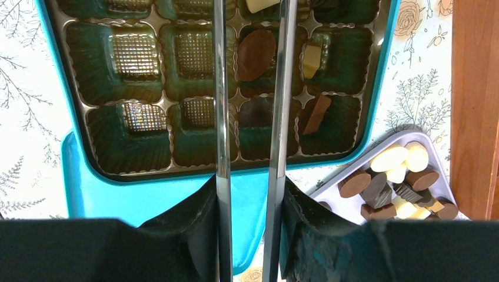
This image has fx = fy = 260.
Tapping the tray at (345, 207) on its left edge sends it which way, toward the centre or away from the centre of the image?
Away from the centre.
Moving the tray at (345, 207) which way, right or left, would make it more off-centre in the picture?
Right.
